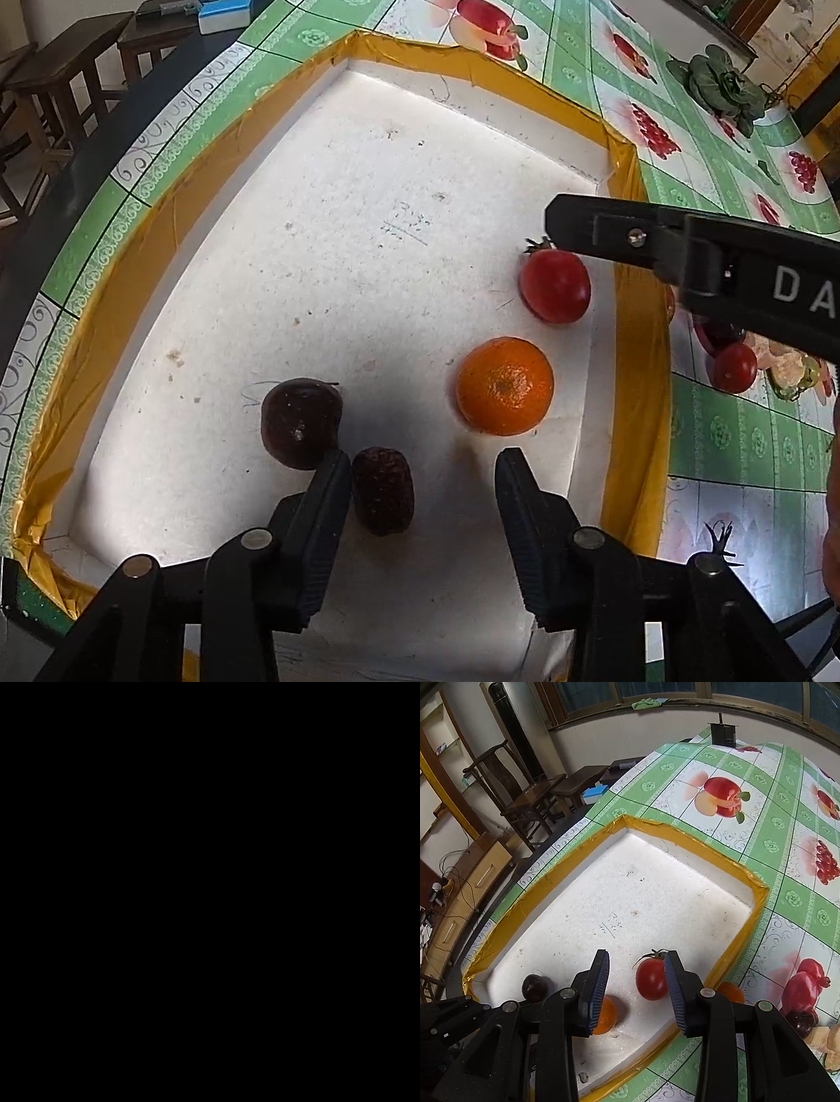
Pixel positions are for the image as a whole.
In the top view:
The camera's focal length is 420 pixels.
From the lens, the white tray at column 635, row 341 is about 6 inches away.
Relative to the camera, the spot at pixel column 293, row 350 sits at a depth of 6 inches.
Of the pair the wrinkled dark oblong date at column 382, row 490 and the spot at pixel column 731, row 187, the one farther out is the spot at pixel column 731, row 187.
